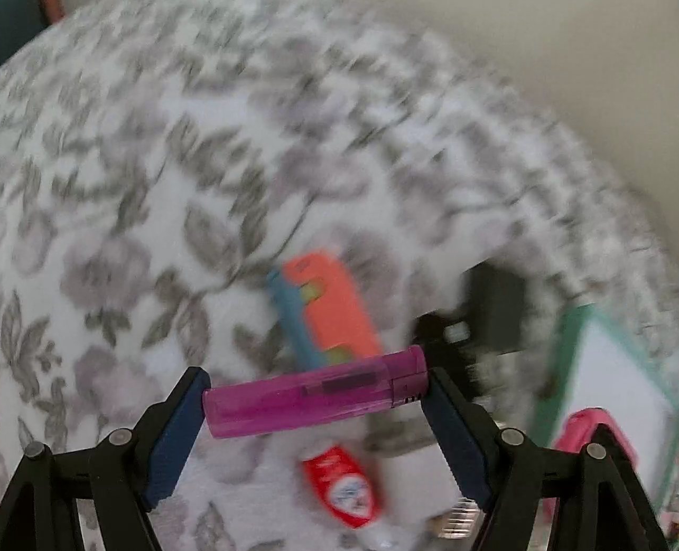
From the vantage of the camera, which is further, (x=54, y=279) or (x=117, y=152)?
(x=117, y=152)

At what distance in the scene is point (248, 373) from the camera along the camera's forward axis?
17.0 centimetres

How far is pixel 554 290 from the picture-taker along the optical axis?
23.1cm

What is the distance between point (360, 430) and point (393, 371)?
0.275ft

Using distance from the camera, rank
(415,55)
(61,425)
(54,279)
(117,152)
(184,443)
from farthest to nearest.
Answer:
(415,55) → (117,152) → (54,279) → (61,425) → (184,443)

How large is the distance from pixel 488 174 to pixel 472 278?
115 mm

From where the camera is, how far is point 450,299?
210 mm

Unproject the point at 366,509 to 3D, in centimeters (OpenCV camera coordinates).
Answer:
(1.7, 12.2, 13.8)

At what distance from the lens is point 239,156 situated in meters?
0.219

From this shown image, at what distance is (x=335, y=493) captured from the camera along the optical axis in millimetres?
139

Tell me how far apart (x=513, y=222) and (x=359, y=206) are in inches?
5.06

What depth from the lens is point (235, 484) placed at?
0.146 metres

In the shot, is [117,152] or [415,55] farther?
[415,55]

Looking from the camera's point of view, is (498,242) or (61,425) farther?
(498,242)

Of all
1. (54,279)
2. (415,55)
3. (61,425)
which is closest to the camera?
(61,425)

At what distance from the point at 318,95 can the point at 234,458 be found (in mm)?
282

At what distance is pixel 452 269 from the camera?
0.218 meters

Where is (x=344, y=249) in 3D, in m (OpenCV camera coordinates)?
(0.003, -0.017, 0.208)

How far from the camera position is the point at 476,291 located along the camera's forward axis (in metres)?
0.194

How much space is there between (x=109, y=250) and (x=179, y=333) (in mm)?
79

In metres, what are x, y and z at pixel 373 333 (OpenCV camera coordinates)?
(0.019, 0.032, 0.177)

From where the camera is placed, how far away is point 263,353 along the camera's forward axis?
0.176m

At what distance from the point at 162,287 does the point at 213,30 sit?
319mm
